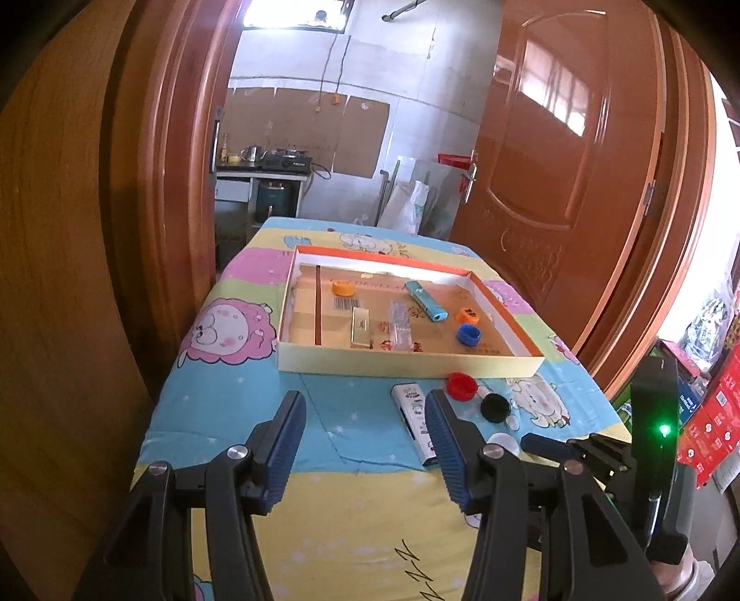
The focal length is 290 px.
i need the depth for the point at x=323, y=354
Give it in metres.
0.23 meters

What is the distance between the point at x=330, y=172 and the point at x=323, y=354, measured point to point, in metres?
2.14 meters

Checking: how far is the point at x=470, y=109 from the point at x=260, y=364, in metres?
2.59 meters

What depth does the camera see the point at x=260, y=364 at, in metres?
0.24 meters

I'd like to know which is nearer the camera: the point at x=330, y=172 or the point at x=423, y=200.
The point at x=423, y=200

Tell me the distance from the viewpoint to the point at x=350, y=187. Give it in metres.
2.05 meters

